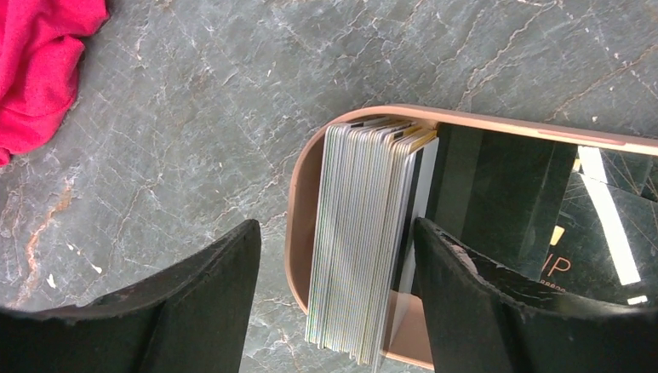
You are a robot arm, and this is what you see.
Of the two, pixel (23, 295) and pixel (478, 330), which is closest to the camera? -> Pixel (478, 330)
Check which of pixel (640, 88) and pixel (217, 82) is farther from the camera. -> Pixel (217, 82)
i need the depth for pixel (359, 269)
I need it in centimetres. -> 12.8 cm
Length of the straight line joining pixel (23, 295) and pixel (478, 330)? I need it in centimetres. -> 33.4 cm
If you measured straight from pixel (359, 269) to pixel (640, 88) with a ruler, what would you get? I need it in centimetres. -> 13.1 cm
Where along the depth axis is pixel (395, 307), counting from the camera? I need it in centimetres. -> 14.4 cm
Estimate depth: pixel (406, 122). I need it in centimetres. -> 14.4 cm
